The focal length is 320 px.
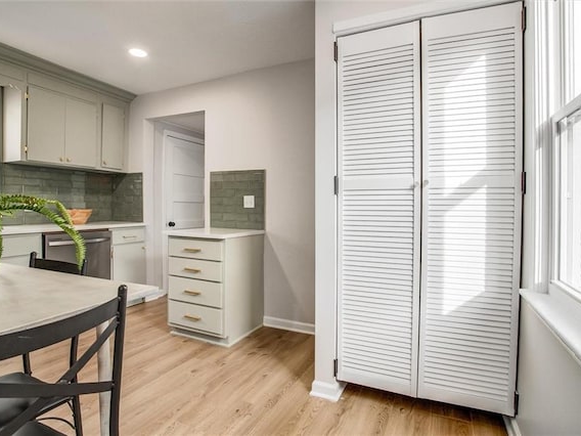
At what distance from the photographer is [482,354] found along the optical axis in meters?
1.55

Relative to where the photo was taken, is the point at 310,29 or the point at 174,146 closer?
the point at 310,29

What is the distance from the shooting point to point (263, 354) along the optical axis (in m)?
2.42

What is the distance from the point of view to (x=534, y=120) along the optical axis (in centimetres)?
136

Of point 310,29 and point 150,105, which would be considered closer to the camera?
point 310,29

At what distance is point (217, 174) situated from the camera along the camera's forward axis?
3295mm

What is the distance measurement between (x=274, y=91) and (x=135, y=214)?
2178 millimetres

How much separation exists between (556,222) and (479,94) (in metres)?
0.69

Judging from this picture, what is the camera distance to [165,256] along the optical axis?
3.82m

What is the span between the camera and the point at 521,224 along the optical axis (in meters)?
1.47

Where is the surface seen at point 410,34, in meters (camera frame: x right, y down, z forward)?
(0.63, -0.95, 1.64)

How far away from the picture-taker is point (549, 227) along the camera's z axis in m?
1.32

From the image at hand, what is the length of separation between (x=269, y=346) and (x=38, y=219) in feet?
8.83

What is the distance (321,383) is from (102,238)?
2.54m

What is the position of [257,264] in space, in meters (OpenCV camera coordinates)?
(-0.30, 0.43, 2.96)

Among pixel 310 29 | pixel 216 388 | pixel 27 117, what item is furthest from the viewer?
pixel 27 117

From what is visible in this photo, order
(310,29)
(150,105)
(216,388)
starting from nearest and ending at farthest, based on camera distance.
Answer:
(216,388) → (310,29) → (150,105)

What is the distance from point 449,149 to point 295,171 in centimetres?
152

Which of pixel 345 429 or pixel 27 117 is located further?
pixel 27 117

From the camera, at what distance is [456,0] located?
1.55 metres

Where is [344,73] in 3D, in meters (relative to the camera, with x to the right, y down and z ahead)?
(0.30, -0.82, 1.79)

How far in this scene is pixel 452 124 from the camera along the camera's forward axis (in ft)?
5.18

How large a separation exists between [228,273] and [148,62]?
6.76 ft
